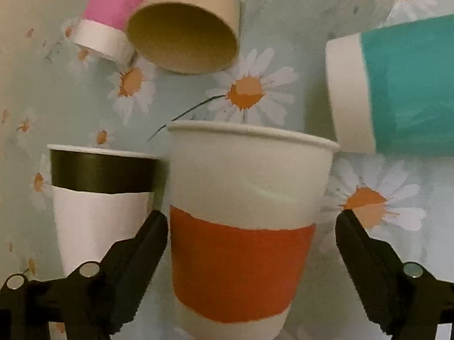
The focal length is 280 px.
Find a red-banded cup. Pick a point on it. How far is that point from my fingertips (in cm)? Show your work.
Where the fingertips would meet: at (251, 221), depth: about 12.9 cm
Red-banded cup: at (239, 265), depth: about 8.7 cm
Forward = object depth - fingertip depth = 8.7 - 12.9 = -4.2 cm
Right of the fingertips: about -0.4 cm
Down from the fingertips: about 0.4 cm
Total distance = sqrt(forward^2 + right^2 + down^2) = sqrt((-4.2)^2 + (-0.4)^2 + 0.4^2) = 4.2 cm
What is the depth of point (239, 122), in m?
0.169
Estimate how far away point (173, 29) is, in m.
0.162
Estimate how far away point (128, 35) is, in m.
0.145
